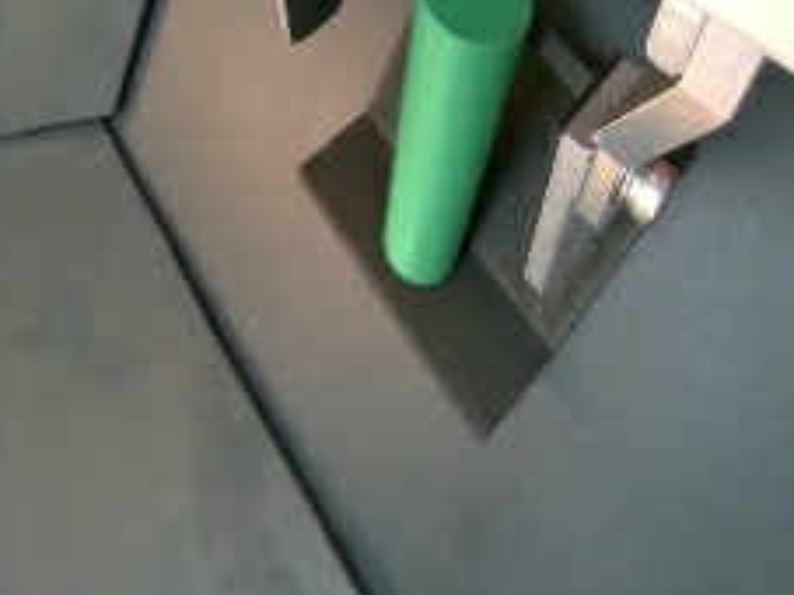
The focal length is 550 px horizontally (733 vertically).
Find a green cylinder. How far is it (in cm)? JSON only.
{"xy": [473, 12], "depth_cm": 14.8}
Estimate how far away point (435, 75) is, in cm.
15.4
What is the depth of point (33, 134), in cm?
39.0
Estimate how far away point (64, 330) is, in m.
0.34
